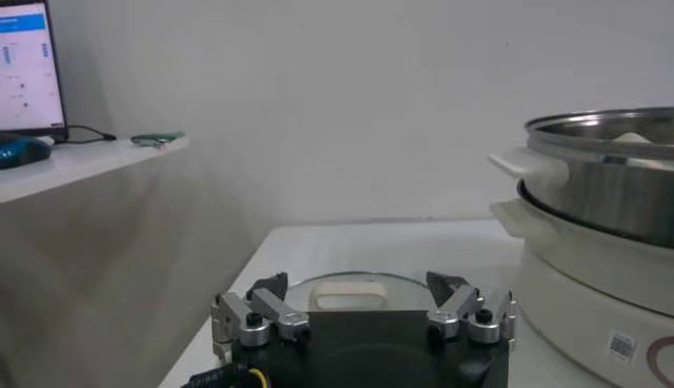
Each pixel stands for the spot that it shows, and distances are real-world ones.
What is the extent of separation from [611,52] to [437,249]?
0.449 m

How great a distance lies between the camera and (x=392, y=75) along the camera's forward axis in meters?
0.635

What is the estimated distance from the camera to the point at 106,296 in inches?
33.00

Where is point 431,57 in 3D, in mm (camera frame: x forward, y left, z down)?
(619, -163, -251)

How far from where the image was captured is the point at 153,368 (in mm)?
891

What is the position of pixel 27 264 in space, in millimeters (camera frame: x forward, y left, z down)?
(834, 761, 162)

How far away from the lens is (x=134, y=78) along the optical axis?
68.9cm

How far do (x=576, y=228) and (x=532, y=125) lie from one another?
15.2cm

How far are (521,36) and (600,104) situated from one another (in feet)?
0.623

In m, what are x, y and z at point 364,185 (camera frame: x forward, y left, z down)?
(0.700, -0.050, -0.025)

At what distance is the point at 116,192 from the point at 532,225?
0.804m

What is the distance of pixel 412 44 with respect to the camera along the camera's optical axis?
24.28 inches

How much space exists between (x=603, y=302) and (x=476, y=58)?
0.463 meters

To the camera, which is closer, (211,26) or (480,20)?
(480,20)

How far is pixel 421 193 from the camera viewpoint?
2.272 feet

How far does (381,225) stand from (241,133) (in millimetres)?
337

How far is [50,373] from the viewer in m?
0.933

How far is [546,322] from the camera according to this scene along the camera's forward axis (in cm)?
35.6

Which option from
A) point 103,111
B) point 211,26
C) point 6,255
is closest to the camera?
point 211,26

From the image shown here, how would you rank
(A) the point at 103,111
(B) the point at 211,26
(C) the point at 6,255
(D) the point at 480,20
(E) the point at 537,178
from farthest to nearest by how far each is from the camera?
(C) the point at 6,255
(A) the point at 103,111
(B) the point at 211,26
(D) the point at 480,20
(E) the point at 537,178

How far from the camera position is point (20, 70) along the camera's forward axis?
64.1 centimetres

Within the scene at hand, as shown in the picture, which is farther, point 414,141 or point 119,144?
point 414,141

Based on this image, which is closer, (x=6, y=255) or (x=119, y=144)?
(x=119, y=144)
